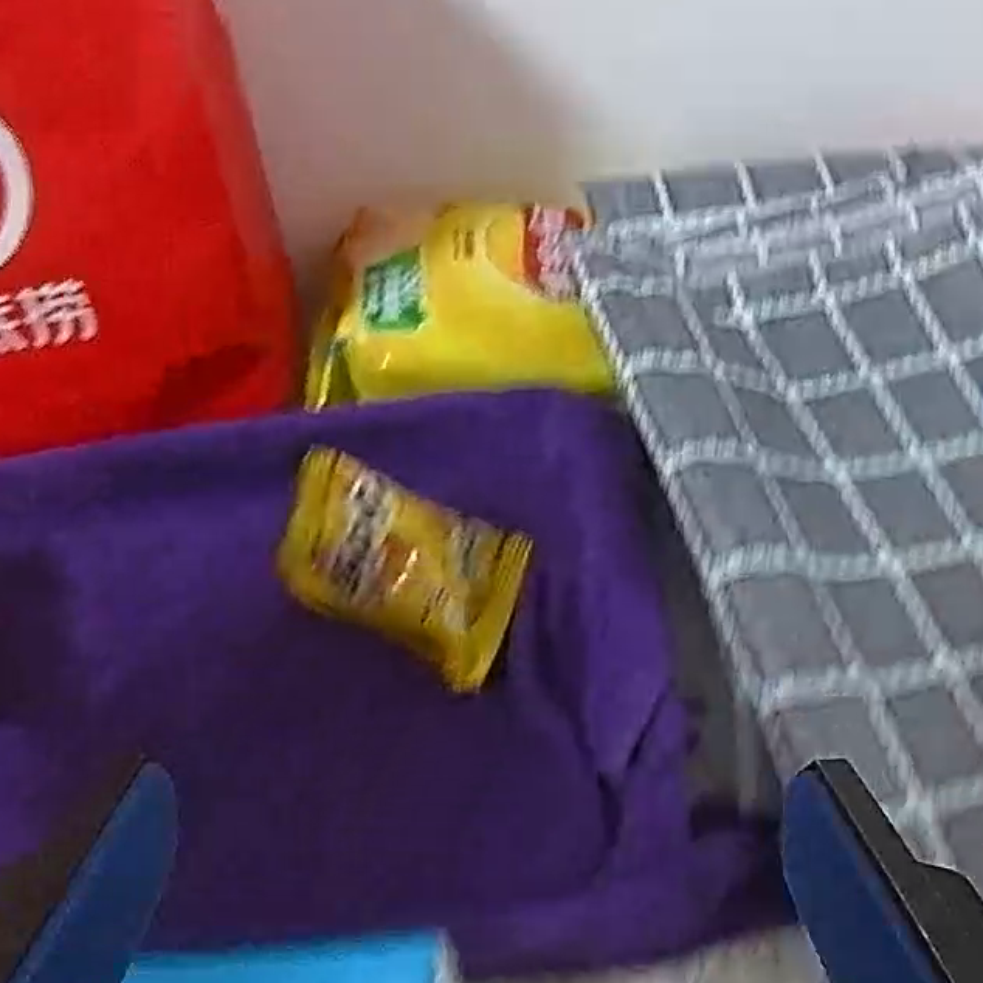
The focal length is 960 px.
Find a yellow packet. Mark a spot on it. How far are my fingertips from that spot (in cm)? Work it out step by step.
Where the fingertips would meet: at (488, 781), depth ≈ 12.9 cm
Yellow packet: at (379, 557), depth ≈ 30.3 cm
Ahead = object depth − fingertip depth = 30.3 − 12.9 = 17.4 cm
Right of the fingertips ≈ -3.3 cm
Down from the fingertips ≈ -2.4 cm
Distance = √(ahead² + right² + down²) = √(17.4² + (-3.3)² + (-2.4)²) = 17.9 cm
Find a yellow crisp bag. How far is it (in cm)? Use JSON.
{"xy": [464, 298], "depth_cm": 39.1}
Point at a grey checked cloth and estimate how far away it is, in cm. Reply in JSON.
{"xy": [810, 332], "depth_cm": 37.1}
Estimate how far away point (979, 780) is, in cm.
24.6
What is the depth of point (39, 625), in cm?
34.3
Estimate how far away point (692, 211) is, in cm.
39.4
